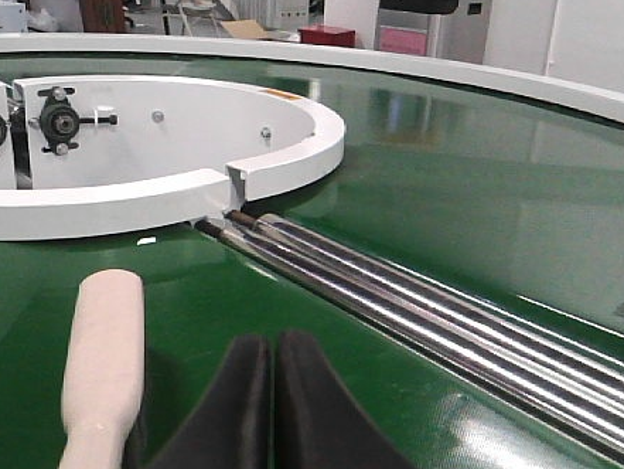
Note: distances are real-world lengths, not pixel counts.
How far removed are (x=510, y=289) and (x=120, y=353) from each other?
1.122 feet

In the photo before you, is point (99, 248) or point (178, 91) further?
point (178, 91)

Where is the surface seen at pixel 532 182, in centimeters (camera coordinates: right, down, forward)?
(25.7, -6.2, 83.6)

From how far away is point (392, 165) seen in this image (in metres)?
0.875

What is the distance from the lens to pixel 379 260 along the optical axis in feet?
2.013

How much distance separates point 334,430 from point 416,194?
70.4 cm

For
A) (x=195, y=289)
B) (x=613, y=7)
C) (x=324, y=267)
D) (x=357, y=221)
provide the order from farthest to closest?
(x=613, y=7), (x=357, y=221), (x=324, y=267), (x=195, y=289)

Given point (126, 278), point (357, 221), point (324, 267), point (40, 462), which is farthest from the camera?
point (357, 221)

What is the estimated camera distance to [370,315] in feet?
1.682

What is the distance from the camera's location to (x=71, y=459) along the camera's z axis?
0.257 metres

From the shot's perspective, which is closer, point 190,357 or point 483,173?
point 190,357

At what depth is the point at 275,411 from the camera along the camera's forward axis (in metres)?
0.107

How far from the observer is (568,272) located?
610mm

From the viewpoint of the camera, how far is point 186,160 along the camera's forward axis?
111.4cm

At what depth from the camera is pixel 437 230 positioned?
0.681 m

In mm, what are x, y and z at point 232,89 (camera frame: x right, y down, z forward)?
(-123, -226, 1078)

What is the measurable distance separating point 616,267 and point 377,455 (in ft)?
1.975

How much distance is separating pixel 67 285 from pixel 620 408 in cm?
38.2

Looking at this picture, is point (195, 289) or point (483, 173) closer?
point (195, 289)

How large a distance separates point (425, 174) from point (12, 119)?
0.614 metres

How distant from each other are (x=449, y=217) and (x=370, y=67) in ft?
2.887

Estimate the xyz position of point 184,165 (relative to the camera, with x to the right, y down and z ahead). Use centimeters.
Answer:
(-20.6, -11.2, 111.7)

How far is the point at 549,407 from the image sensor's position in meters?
0.425
